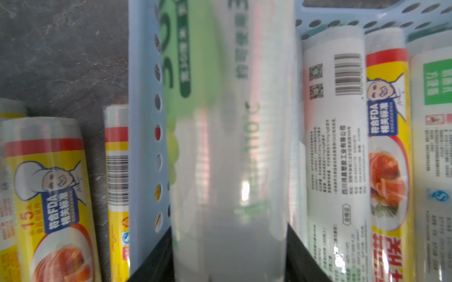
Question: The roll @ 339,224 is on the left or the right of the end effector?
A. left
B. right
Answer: B

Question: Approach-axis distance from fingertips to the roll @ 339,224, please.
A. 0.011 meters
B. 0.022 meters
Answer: A

